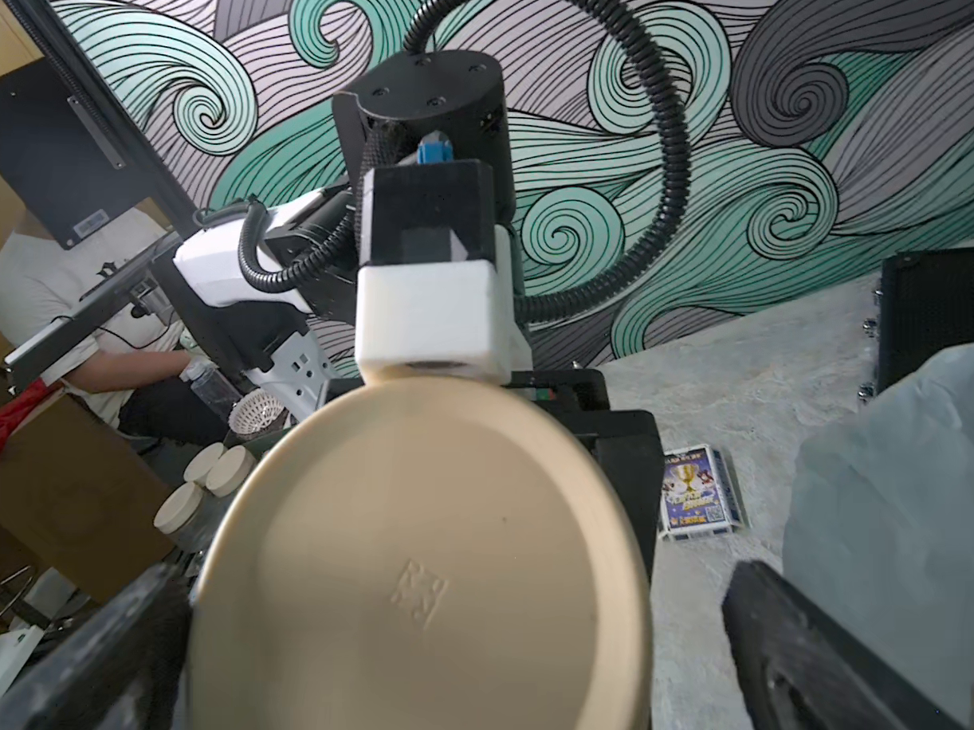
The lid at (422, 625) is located 0.8 centimetres from the end effector's fingertips.
